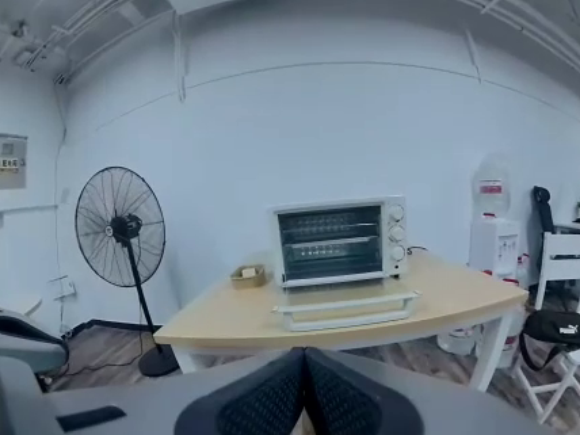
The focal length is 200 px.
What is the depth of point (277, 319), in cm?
47.8
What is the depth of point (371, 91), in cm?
130.3
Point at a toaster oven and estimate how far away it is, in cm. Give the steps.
Location: (338, 240)
Opposite edges: (274, 248), (405, 236)
Span in pixels = sqrt((405 - 274)^2 + (248 - 236)^2) = 132 px
True span: about 40.5 cm
Distance = focal length * true span / span in pixels = 200 * 40.5 / 132 = 61.4 cm
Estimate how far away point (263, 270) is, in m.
0.776
